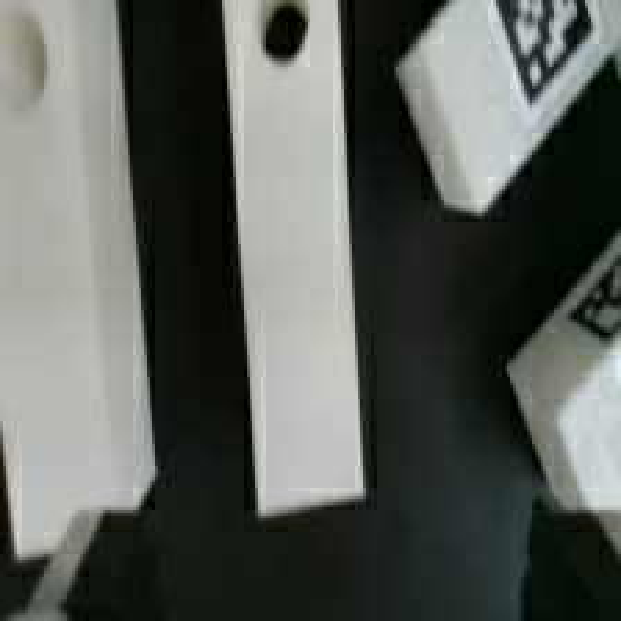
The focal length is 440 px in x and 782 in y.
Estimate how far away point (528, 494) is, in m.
0.153
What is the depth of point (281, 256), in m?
0.118
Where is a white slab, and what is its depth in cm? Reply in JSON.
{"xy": [286, 117], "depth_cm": 11.6}
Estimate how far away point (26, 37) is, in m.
0.122
